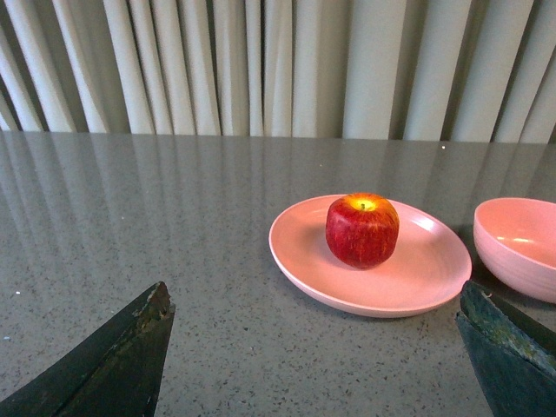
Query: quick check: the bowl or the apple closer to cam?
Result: apple
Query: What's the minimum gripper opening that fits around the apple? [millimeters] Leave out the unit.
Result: 65
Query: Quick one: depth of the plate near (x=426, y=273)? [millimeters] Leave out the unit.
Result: 334
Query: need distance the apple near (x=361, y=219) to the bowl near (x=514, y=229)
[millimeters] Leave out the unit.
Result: 196
